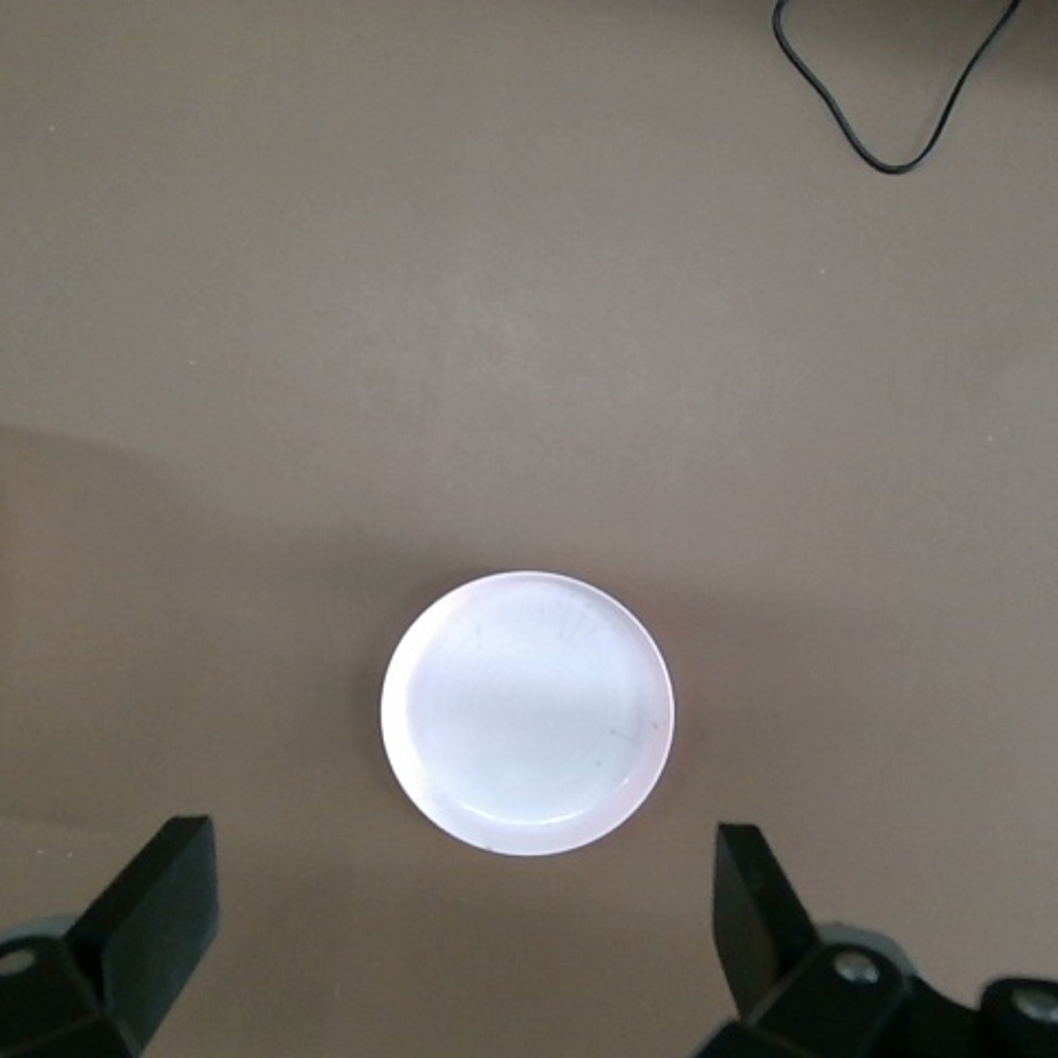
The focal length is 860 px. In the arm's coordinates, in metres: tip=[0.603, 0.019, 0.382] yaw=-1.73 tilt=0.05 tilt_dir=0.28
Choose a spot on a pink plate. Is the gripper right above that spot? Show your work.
Pink plate: at (527, 713)
Going straight down, the gripper lands at: (520, 585)
Gap right in the picture ≈ 0.003 m
Gap up in the picture ≈ -0.085 m
Picture right, in the arm's axes = (cos(yaw), sin(yaw)) = (cos(-1.73), sin(-1.73)) = (-0.159, -0.987)
Picture up, in the arm's axes = (-sin(yaw), cos(yaw)) = (0.987, -0.159)
Move = gap right · picture right + gap up · picture up = 0.003 · (-0.159, -0.987) + (-0.085) · (0.987, -0.159) = (-0.084, 0.011) m
Target = tip + move = (0.603, 0.019) + (-0.084, 0.011) = (0.519, 0.030) m
Length of the move = √((-0.084)² + 0.011²) = 0.085 m
Lined up (within 0.02 m)? 0.085 ≥ 0.02, so no
